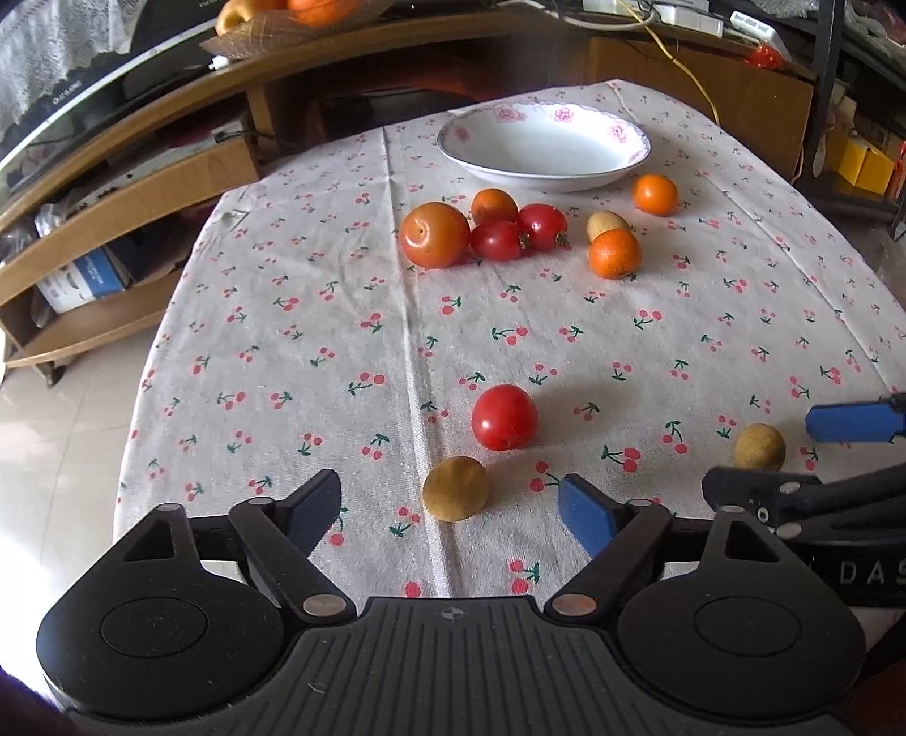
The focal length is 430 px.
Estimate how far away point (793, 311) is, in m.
0.21
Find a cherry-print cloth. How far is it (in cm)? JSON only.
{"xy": [303, 351], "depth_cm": 23.3}
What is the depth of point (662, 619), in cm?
5.3
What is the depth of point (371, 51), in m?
0.36
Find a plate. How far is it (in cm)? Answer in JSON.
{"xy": [542, 146], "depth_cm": 35.1}
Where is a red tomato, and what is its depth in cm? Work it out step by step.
Pixel: (504, 415)
Endpoints: (471, 417), (537, 417)
Size in pixels = 537 − 471 = 66 px
True size ≈ 2.8 cm
Depth = focal length × true size ÷ size in pixels = 430 × 2.8 ÷ 66 = 18.2 cm
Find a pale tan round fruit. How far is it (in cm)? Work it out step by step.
Pixel: (457, 484)
Endpoints: (422, 489), (490, 489)
Size in pixels = 490 − 422 = 68 px
True size ≈ 2.7 cm
Depth = focal length × true size ÷ size in pixels = 430 × 2.7 ÷ 68 = 17.1 cm
